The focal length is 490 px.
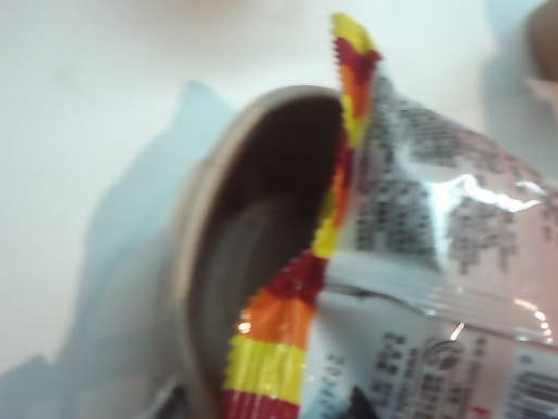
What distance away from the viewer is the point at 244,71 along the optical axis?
20.7cm

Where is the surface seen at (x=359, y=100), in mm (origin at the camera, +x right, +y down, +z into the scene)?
(21, -29, 128)

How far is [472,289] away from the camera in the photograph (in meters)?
0.106

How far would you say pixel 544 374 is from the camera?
0.104m

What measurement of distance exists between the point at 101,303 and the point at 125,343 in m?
0.015

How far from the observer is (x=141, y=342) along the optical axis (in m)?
0.170

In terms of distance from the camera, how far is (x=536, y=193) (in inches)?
4.97

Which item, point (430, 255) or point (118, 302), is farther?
point (118, 302)

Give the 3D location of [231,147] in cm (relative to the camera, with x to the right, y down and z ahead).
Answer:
(-1.4, -1.8, 14.5)

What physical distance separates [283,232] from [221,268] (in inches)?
1.17

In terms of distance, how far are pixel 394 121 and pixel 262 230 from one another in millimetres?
85

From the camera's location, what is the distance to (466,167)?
0.397 ft

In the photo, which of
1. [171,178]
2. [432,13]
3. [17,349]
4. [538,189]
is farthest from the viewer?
[432,13]

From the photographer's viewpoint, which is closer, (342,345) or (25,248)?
(342,345)

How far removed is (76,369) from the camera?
160 millimetres

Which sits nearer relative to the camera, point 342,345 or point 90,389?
point 342,345

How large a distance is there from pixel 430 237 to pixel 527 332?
1.17 inches

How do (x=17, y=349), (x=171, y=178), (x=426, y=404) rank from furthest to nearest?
1. (x=171, y=178)
2. (x=17, y=349)
3. (x=426, y=404)

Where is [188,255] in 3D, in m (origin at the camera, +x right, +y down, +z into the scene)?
(-0.024, 0.012, 0.133)

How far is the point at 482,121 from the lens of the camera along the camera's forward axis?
0.873 ft

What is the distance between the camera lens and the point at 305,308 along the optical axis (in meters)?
0.106

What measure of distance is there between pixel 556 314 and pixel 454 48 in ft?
0.645

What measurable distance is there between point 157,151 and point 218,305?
0.200 feet
